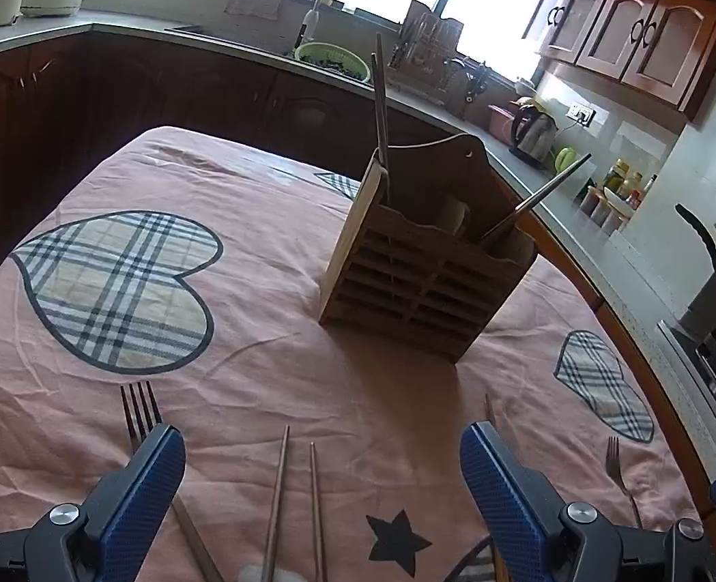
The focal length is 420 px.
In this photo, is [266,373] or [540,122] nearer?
[266,373]

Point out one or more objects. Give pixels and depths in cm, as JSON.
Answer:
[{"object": "slatted wooden utensil holder", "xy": [426, 272], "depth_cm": 36.2}]

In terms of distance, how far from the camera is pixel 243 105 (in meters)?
1.376

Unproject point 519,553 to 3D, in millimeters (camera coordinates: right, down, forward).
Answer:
(35, 54, 73)

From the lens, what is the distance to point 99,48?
1136mm

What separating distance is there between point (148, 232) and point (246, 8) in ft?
5.408

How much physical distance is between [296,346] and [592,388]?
0.393 meters

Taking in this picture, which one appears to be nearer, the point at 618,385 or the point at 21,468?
the point at 21,468

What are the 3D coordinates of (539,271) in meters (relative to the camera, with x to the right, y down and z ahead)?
(0.334, -0.037, 0.743)

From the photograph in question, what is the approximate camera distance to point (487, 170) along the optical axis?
14.97 inches

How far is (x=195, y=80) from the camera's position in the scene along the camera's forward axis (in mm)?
1294

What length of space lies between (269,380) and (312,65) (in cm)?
152.7

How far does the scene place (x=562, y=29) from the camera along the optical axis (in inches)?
60.64

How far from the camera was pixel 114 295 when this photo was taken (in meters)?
0.302

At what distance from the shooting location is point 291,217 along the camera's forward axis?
51.2 centimetres

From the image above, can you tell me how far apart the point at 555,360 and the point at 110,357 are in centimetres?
49.7

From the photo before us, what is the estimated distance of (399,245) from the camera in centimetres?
34.6
